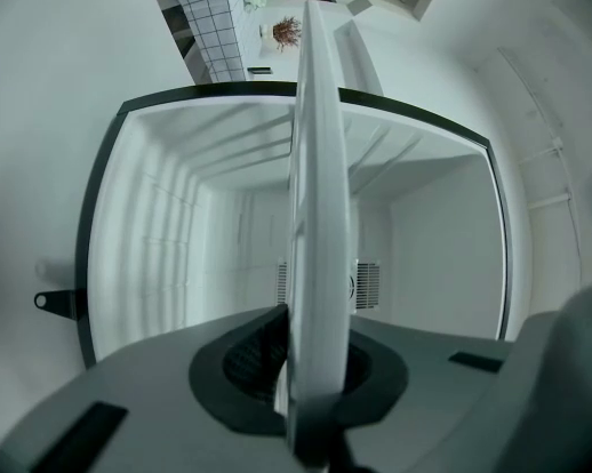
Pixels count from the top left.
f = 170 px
Input: Between the surface at column 366, row 267 and the surface at column 422, row 312, which is nearer the lens?
Output: surface at column 422, row 312
Input: Depth to the surface at column 133, row 249, please. Use cm.
Output: 14.5
Input: What distance is the surface at column 194, row 126 from the camera at, in cm?
Output: 13.5
